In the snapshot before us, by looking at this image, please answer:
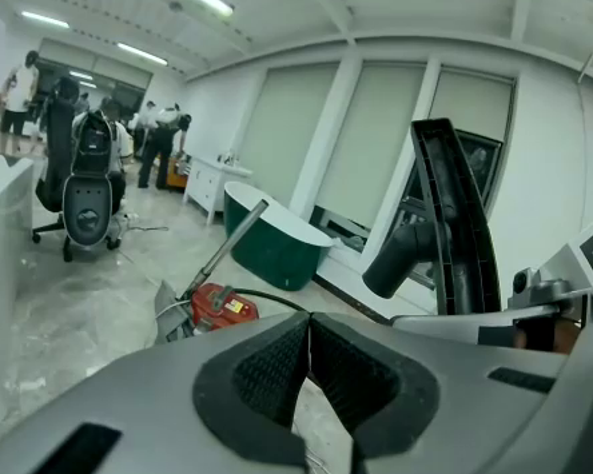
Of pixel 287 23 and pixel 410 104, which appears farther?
pixel 287 23

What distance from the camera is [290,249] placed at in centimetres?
161.4

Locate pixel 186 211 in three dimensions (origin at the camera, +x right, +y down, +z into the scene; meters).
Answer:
(-1.544, -0.326, 2.631)

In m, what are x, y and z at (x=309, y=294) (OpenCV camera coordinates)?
(0.113, 0.527, 1.830)

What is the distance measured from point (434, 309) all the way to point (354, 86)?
2.402 metres

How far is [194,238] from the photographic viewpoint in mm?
2046

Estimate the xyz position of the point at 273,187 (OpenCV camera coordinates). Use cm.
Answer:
(-31.0, -64.4, 257.5)

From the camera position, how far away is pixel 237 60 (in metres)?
2.781

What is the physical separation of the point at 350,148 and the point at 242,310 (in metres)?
1.884

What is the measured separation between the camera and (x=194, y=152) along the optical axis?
145.92 inches

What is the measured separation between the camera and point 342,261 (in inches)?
73.89

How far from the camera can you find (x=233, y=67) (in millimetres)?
3051

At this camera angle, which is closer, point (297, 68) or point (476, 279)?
point (476, 279)

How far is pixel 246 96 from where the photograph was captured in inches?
108.47

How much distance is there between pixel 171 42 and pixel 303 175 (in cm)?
425.4

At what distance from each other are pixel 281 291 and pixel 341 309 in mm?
555

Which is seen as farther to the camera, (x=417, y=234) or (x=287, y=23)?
(x=287, y=23)

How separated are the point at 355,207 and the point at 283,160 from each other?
114.3 cm

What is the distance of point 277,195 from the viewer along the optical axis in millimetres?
2543

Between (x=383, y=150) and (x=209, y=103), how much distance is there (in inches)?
146.56

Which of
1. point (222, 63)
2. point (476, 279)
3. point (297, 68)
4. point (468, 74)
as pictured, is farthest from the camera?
point (222, 63)

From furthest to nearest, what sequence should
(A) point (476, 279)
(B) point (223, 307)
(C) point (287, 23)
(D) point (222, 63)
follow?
(D) point (222, 63) > (C) point (287, 23) > (B) point (223, 307) > (A) point (476, 279)

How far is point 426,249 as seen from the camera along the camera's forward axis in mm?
159
